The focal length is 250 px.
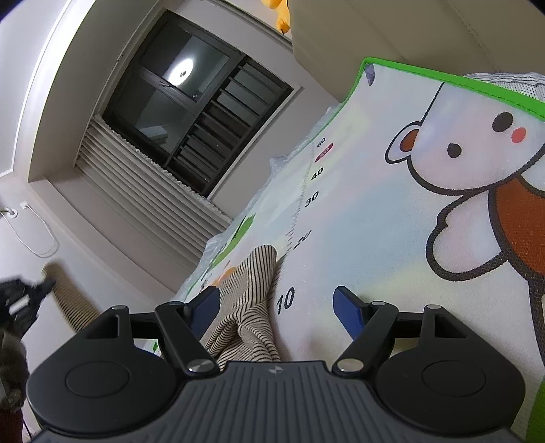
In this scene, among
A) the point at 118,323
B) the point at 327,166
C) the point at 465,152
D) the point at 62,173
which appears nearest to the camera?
the point at 118,323

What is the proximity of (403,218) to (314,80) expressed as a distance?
2.00 metres

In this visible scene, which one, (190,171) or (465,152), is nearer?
(465,152)

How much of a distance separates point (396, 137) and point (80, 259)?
89.38 inches

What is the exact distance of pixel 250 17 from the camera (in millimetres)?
1459

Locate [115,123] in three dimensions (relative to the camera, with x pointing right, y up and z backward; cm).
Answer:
(-171.7, 117.2, -214.3)

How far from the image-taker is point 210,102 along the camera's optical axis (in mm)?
2019

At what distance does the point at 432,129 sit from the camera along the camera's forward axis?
0.18 m

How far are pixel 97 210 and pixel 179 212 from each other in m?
0.91

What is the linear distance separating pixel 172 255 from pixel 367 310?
8.540 feet

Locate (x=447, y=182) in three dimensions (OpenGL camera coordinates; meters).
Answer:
(0.112, 0.032, -0.134)

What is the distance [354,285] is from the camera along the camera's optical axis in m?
0.17

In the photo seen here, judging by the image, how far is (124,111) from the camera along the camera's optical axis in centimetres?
208.5

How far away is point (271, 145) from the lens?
2.05 m

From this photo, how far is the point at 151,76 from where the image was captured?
191.4 centimetres

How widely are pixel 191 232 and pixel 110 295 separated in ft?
3.30

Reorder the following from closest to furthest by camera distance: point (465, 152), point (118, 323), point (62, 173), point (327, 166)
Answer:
point (118, 323) → point (465, 152) → point (327, 166) → point (62, 173)

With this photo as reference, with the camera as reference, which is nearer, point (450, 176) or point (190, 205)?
point (450, 176)

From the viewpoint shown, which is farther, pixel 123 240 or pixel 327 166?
pixel 123 240

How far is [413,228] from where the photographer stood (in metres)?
0.15

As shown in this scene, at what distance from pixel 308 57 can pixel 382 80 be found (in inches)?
23.60

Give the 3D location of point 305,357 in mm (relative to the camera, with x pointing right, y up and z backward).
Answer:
(20, -85, -156)

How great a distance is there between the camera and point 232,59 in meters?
1.79
